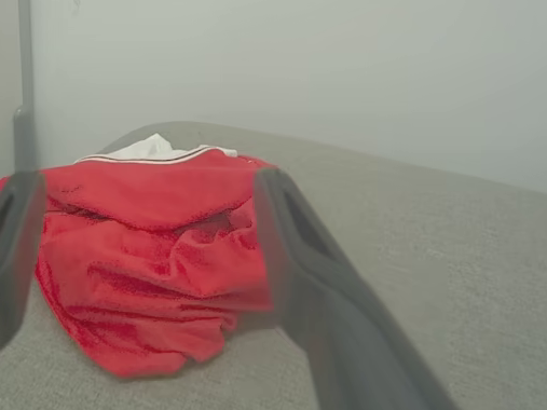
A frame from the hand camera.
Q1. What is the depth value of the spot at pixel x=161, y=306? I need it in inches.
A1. approx. 10.9 inches

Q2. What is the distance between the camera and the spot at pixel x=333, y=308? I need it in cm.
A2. approx. 7.7 centimeters

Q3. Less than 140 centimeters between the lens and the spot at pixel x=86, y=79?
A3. yes

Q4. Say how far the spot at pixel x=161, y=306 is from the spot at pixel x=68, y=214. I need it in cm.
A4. approx. 10.5 centimeters

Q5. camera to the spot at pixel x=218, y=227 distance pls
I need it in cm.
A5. approx. 31.2 centimeters

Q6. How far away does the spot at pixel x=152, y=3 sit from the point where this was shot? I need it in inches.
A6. approx. 28.9 inches

